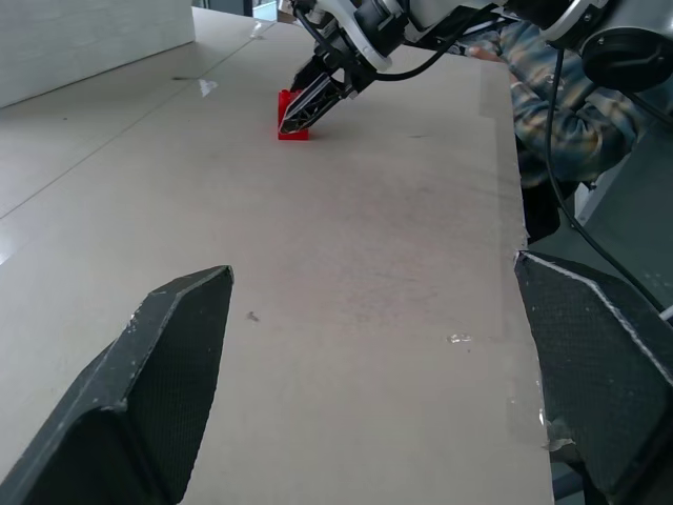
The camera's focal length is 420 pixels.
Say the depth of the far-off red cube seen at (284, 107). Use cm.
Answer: 39.4 cm.
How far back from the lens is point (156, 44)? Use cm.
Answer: 54.4 cm.
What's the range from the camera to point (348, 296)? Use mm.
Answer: 269 mm.
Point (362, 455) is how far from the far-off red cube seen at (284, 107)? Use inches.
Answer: 12.4 in.
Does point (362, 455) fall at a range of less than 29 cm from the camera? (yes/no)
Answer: Yes.
